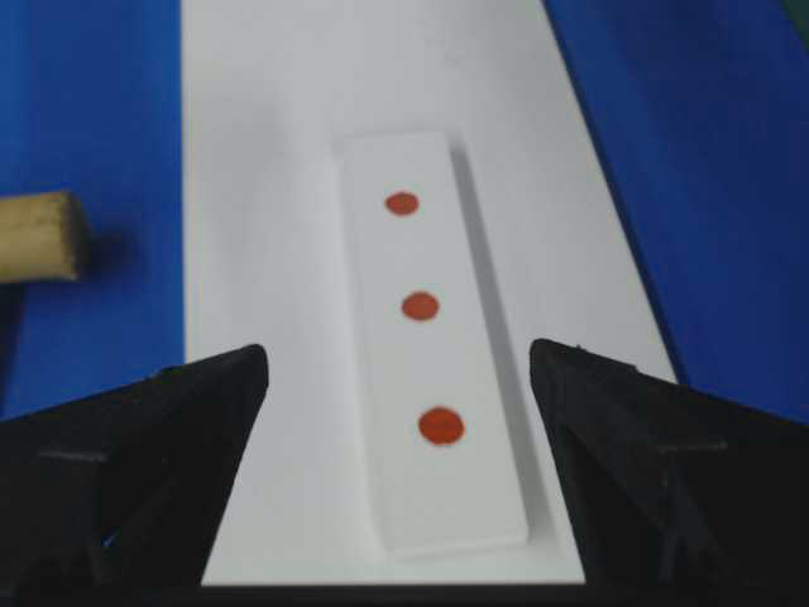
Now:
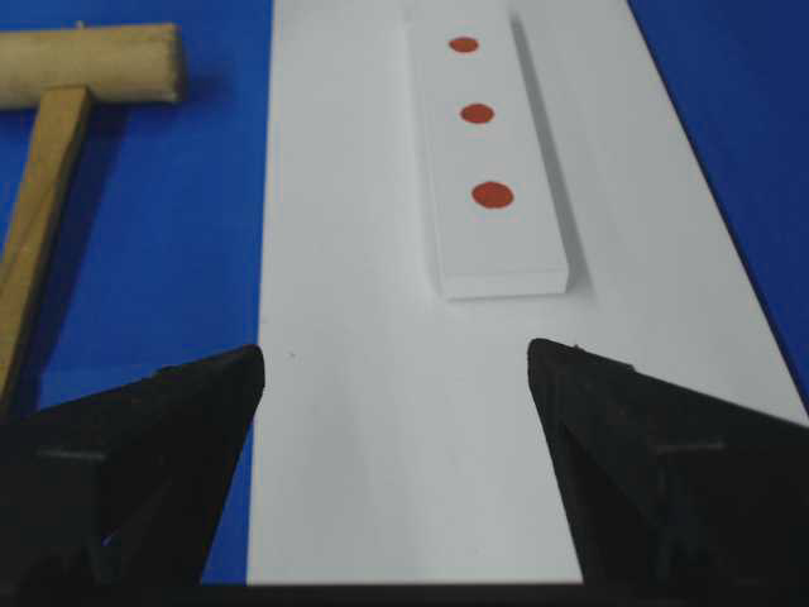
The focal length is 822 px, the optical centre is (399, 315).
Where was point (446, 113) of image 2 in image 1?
[386, 305]
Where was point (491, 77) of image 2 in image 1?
[433, 249]
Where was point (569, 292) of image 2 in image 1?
[530, 543]
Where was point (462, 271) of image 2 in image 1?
[410, 536]
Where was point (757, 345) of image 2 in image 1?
hidden
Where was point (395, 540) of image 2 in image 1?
out of view
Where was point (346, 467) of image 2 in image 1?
out of view
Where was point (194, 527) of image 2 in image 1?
on the gripper
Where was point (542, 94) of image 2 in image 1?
[491, 253]
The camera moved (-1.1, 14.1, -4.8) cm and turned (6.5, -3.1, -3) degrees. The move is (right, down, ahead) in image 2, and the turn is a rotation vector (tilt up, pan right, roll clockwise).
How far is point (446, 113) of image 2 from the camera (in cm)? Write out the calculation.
In image 1: (386, 305)
Lens distortion: small
Corrected for the turn = (386, 305) rotated by (-6.5, 3.1, 3) degrees = (429, 399)
Disparity in y = 399 - 113 = 286 px
Pixels from centre = 399 - 315 = 84 px
Depth = (focal length * move down - pixels from centre * move ahead) / disparity = (822 * 14.1 - 84 * (-4.8)) / 286 = (11590.2 - (-403.2)) / 286 = 11993.4 / 286 = 41.9 cm
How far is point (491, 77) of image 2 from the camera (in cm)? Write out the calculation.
In image 1: (433, 249)
Lens distortion: small
Corrected for the turn = (433, 249) rotated by (-6.5, 3.1, 3) degrees = (479, 345)
Disparity in y = 345 - 77 = 268 px
Pixels from centre = 345 - 315 = 30 px
Depth = (focal length * move down - pixels from centre * move ahead) / disparity = (822 * 14.1 - 30 * (-4.8)) / 268 = (11590.2 - (-144)) / 268 = 11734.2 / 268 = 43.8 cm
